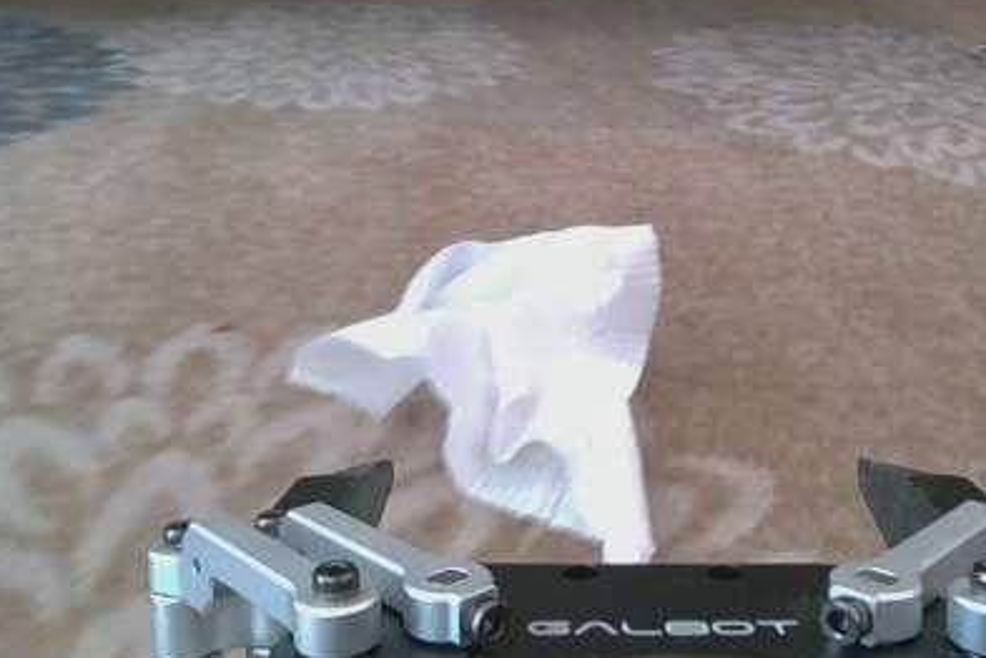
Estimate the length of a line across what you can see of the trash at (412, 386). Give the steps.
True size ≈ 12.1 cm
Opposite edges: (291, 383), (635, 393)
Size in the image = √((635 - 291)² + (393 - 383)²) = 344 px
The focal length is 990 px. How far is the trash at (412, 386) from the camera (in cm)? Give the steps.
Distance = focal length · true size / size in the image = 990 · 12.1 / 344 = 34.8 cm
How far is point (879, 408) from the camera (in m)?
0.397
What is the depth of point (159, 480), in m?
0.327
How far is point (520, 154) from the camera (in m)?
0.621
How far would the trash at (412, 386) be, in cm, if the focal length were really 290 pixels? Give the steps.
Distance = focal length · true size / size in the image = 290 · 12.1 / 344 = 10.2 cm
